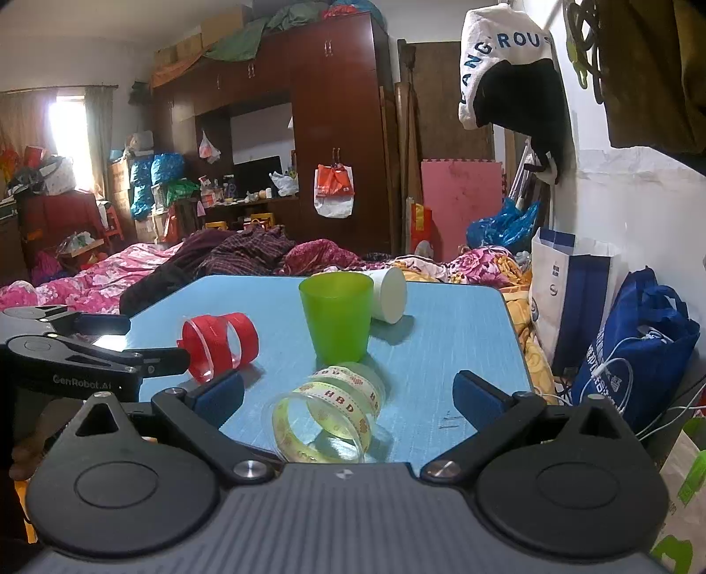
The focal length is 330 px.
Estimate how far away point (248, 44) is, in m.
2.308
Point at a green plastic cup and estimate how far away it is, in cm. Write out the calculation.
Location: (336, 301)
Edges: (307, 321), (371, 313)
Apparent size = sqrt((371 - 307)^2 + (321 - 313)^2) = 64 px
Real size ≈ 6.2 cm
Depth = focal length * real size / apparent size = 330 * 6.2 / 64 = 32.0 cm
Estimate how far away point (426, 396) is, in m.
0.278
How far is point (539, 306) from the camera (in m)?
0.775
